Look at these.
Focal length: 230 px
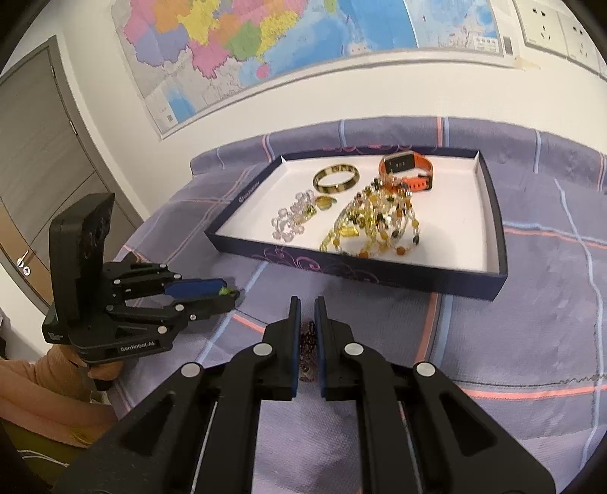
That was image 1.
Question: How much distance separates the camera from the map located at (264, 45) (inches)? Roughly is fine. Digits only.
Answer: 12

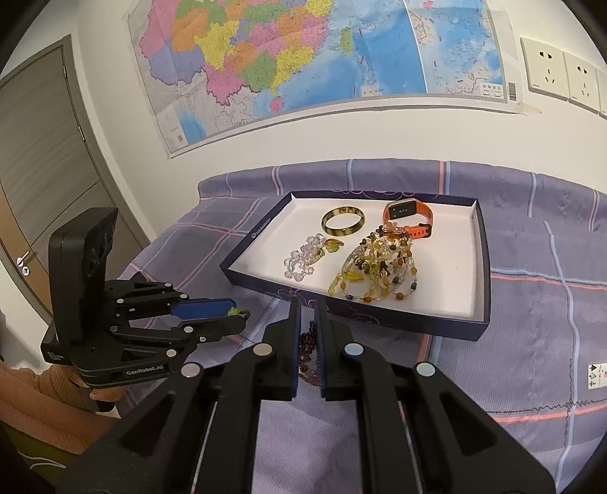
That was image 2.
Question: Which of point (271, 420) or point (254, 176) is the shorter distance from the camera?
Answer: point (271, 420)

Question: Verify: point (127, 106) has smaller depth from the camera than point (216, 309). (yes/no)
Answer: No

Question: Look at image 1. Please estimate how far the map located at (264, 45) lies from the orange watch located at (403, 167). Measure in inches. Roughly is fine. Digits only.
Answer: 13

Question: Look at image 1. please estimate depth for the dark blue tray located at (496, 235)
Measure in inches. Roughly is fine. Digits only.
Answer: 6

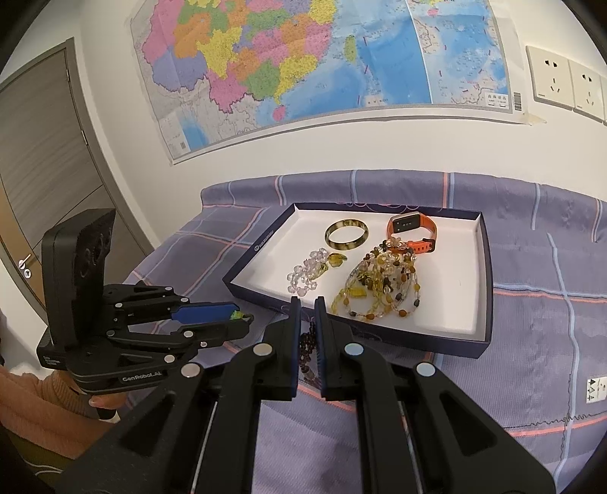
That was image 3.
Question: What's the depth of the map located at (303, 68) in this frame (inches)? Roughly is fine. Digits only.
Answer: 13

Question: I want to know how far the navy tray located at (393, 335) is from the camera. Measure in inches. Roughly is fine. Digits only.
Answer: 7

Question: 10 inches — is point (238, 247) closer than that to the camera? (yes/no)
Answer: No

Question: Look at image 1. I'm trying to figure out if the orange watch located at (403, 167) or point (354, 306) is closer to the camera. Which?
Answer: point (354, 306)

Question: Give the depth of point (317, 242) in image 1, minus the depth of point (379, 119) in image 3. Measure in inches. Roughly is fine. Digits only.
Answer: -4

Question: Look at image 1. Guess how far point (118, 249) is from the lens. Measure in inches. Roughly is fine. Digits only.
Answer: 45

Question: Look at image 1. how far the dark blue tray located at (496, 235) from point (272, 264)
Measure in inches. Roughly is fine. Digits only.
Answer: 8

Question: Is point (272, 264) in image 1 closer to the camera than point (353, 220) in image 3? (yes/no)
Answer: Yes

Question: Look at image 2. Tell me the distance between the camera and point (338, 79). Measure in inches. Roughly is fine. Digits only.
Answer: 12

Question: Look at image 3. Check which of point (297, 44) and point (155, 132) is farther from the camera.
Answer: point (155, 132)

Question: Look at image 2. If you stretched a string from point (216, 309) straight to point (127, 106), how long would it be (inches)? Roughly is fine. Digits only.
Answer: 40

